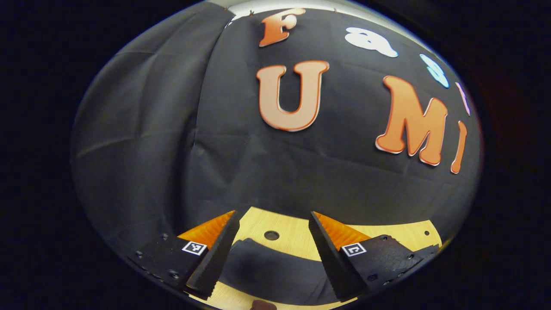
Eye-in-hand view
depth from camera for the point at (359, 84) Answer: 35.3 centimetres
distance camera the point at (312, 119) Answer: 45.0 centimetres
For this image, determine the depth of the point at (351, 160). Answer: 42.4 centimetres
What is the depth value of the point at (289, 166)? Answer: 54.9 centimetres
